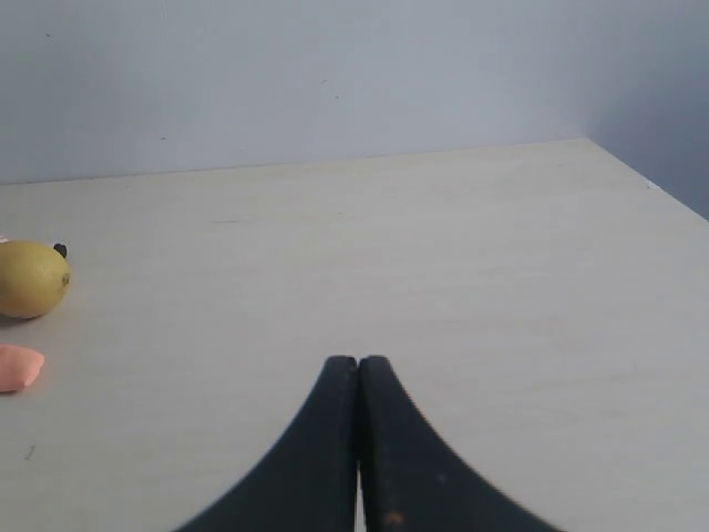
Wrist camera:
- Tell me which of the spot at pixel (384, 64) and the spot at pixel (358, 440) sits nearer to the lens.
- The spot at pixel (358, 440).
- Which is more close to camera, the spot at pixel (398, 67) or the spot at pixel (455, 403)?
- The spot at pixel (455, 403).
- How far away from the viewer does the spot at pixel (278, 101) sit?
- Around 63.6 centimetres.
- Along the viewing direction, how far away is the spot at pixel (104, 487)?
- Around 30.4 centimetres.
